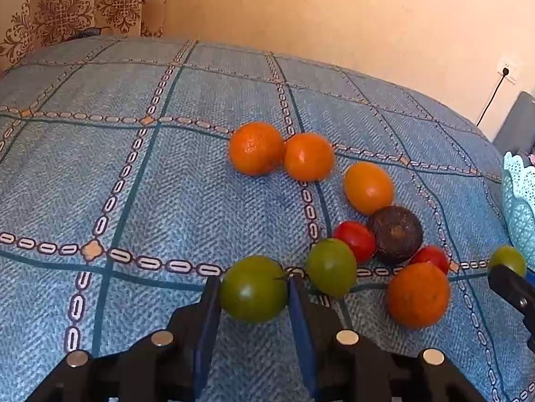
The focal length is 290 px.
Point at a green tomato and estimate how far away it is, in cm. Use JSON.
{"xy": [254, 295], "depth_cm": 10.7}
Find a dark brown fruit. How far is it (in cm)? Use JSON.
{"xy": [396, 234], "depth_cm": 16.7}
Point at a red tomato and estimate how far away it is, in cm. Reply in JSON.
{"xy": [355, 239], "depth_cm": 15.8}
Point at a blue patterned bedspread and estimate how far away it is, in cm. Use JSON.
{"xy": [70, 181], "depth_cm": 16.0}
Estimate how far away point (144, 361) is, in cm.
6.3
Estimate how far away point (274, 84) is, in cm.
31.9
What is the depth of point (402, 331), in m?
0.143
